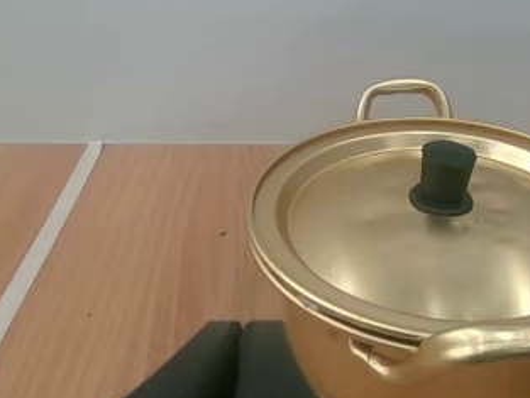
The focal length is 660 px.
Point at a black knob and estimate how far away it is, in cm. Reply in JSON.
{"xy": [439, 195], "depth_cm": 27.9}
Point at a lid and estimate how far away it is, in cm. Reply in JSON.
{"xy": [414, 229], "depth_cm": 27.2}
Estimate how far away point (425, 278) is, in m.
0.250
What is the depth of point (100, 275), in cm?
36.3
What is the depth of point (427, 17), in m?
0.450
